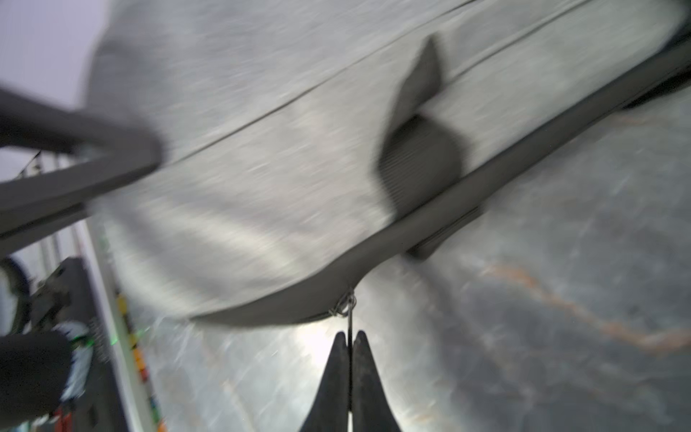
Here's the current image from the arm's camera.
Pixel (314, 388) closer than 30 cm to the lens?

yes

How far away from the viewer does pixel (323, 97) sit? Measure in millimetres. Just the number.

112

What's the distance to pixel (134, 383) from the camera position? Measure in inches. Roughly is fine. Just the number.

8

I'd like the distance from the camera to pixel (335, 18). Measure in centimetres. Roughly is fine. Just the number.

12

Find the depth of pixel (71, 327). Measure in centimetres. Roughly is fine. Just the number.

22

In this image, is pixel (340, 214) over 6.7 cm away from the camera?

yes

